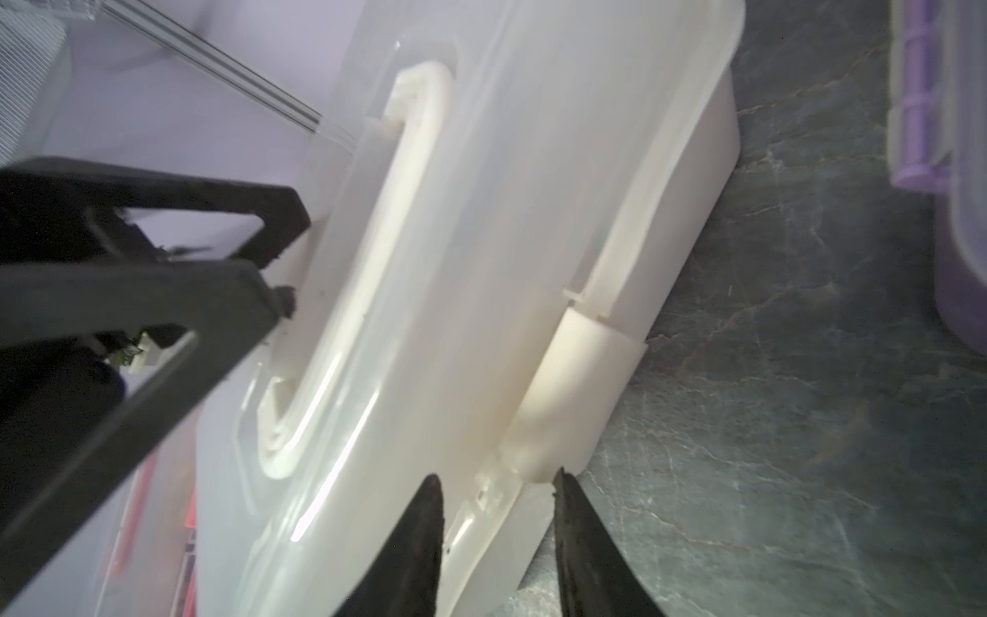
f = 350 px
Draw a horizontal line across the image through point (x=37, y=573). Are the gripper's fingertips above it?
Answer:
Yes.
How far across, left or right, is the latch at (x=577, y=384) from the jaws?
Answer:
2.3 centimeters to the right or so.
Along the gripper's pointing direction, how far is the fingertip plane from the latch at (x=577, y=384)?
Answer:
Close to 1.7 centimeters.
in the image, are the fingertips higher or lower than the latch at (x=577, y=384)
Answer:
The fingertips are lower in the image.
